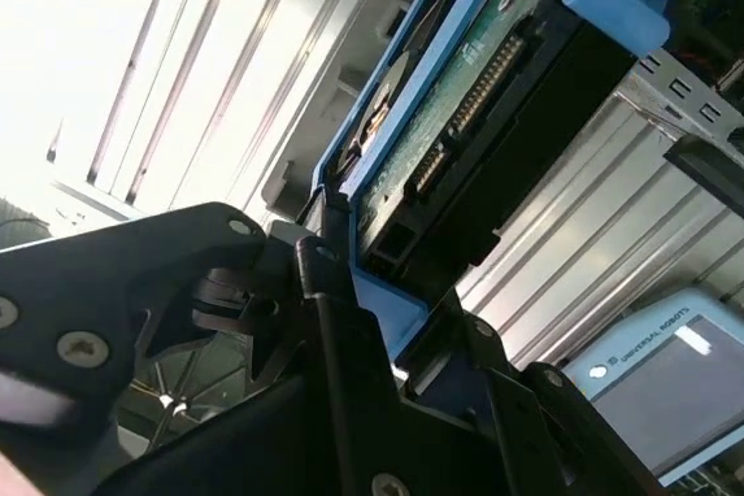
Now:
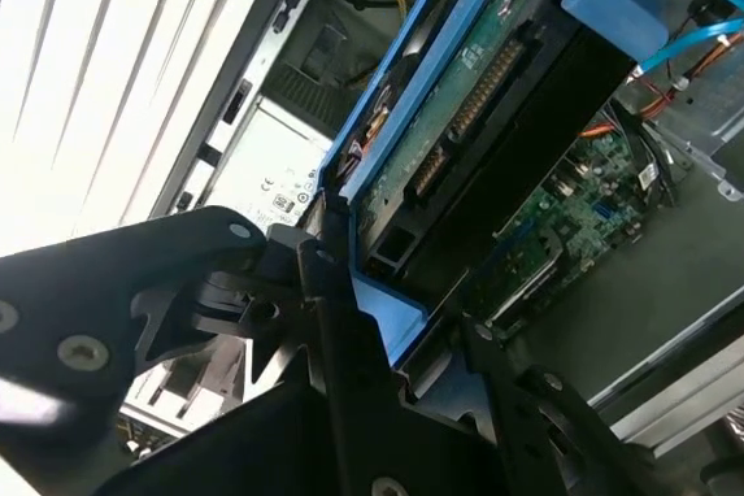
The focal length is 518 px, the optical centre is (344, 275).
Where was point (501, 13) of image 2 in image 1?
moved
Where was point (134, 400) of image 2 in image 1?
hidden
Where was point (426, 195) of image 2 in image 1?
moved
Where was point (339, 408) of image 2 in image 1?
on the gripper
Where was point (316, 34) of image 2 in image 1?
out of view
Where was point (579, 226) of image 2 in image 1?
out of view
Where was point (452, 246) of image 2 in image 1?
moved
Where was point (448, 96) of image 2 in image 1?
moved
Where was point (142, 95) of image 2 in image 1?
out of view
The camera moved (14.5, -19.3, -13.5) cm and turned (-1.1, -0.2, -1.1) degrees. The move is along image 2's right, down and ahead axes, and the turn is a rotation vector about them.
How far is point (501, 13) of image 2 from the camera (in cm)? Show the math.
Match in image 1: it moved, so can't triangulate
Depth ≈ 12.1 cm
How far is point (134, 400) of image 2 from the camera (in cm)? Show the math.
Match in image 1: hidden, so can't triangulate
Depth ≈ 66.5 cm
